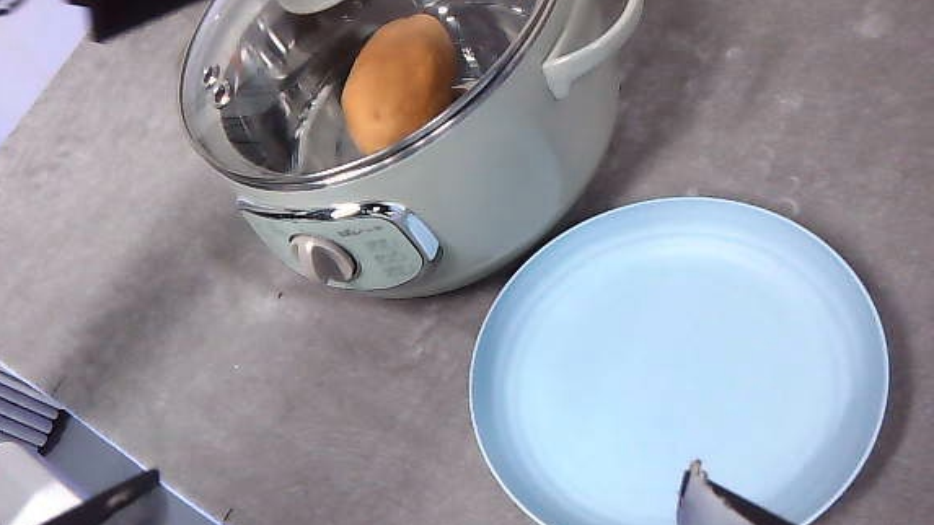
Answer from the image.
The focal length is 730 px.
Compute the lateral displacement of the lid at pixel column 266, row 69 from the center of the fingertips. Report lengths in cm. left 10.0 centimeters
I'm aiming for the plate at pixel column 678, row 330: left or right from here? right
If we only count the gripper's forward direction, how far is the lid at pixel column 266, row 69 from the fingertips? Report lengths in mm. 388 millimeters
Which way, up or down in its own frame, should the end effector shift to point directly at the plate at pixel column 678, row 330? down
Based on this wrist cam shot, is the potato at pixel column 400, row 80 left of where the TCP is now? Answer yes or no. yes
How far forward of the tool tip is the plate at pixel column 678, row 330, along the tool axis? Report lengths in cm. 25.5 centimeters
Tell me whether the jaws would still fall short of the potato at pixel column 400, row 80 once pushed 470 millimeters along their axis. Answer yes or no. no
